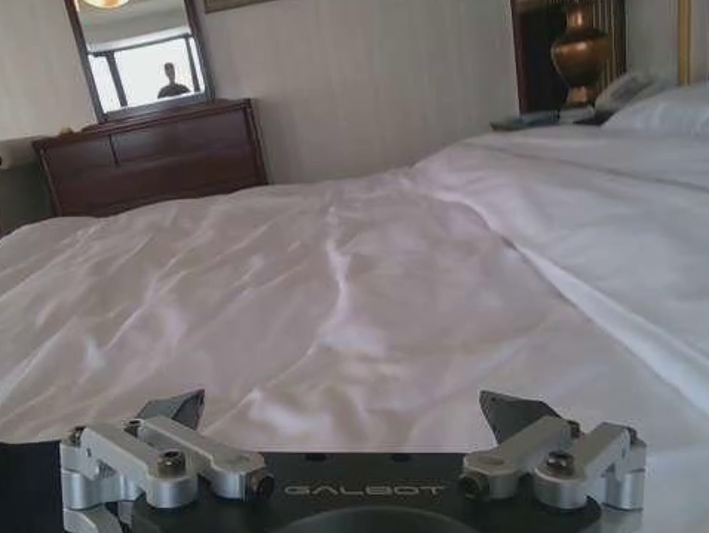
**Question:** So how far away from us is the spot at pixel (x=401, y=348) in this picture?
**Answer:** 54.5 centimetres.

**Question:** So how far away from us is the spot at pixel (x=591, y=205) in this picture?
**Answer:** 71.1 centimetres.

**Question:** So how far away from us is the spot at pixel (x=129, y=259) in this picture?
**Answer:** 102.7 centimetres.

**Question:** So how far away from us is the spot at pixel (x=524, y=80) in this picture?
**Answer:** 338.4 centimetres.

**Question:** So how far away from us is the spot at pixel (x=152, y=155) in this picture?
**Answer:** 296.9 centimetres.

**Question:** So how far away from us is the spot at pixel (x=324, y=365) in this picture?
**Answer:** 55.4 centimetres.

